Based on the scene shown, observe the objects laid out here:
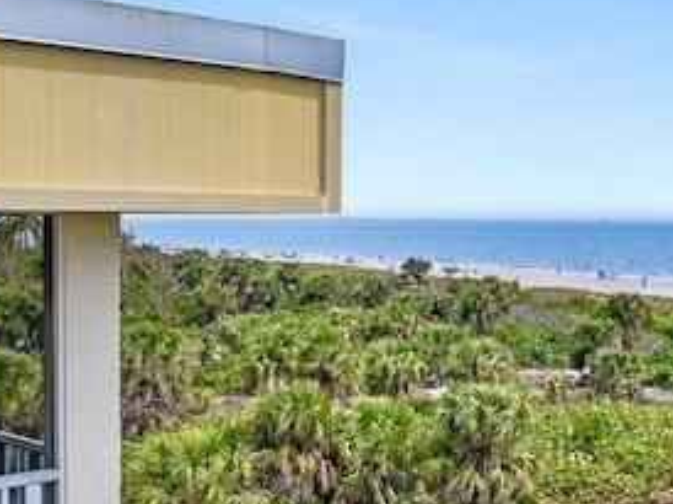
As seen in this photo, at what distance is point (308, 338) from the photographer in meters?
26.5

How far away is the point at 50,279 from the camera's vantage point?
5.27 meters

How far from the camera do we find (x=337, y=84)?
582cm

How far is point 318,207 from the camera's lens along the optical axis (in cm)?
571

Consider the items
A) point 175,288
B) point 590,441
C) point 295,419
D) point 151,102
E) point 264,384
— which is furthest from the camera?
point 175,288

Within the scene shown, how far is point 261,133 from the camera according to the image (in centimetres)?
553

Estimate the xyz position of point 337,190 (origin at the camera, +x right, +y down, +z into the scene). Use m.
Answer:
(0.01, -0.33, 5.80)

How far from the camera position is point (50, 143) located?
4.77 metres

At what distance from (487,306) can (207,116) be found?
117 feet

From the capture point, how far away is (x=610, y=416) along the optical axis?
75.4 ft

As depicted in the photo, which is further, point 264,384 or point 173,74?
point 264,384

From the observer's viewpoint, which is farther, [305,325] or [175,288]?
[175,288]

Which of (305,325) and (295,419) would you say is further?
(305,325)

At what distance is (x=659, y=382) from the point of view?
102 feet

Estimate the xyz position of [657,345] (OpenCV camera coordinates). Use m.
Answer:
(10.95, 3.17, 36.87)

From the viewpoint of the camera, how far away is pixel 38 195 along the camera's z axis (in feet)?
15.4

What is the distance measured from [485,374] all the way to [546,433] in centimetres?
525

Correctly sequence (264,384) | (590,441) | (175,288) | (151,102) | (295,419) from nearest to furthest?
(151,102), (295,419), (590,441), (264,384), (175,288)

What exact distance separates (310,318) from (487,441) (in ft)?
50.4

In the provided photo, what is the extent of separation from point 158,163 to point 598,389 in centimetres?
2536

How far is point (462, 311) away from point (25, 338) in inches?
986

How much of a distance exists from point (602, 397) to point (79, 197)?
2482 cm

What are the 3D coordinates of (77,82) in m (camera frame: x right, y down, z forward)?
(-1.16, -0.76, 4.85)
